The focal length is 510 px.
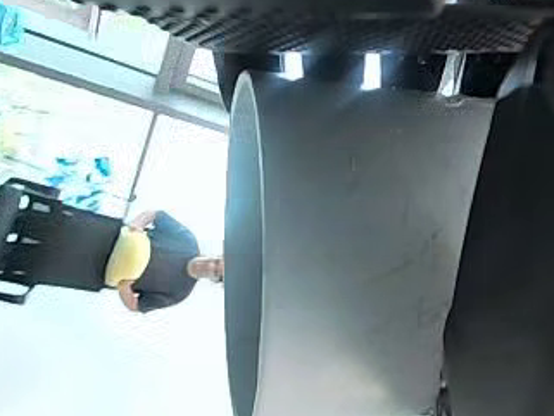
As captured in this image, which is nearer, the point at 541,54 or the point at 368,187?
the point at 541,54

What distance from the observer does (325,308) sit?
0.274 ft

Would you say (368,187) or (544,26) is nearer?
(544,26)

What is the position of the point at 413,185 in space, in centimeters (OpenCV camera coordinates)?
(2.3, -0.4, 8.4)

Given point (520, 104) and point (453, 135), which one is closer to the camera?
point (520, 104)

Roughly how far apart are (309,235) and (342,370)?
0.024 m

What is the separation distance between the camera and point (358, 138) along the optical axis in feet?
0.287

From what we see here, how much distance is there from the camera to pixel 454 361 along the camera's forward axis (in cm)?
6.7

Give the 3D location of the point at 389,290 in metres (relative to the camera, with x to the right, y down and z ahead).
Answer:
(0.018, 0.014, 0.082)

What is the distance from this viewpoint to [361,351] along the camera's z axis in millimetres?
85

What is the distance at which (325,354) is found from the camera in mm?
85

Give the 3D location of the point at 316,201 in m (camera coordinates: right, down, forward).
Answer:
(0.007, -0.001, 0.084)

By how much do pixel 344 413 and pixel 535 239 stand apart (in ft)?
0.180

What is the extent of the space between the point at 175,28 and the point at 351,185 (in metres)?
0.035

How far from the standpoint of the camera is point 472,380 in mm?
62

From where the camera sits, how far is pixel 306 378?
0.087 metres

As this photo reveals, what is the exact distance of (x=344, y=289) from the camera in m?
0.083

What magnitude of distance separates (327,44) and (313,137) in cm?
1.7

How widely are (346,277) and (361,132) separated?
2.5 centimetres

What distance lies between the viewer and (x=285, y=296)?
0.084 metres

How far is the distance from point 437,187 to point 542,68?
0.039 metres
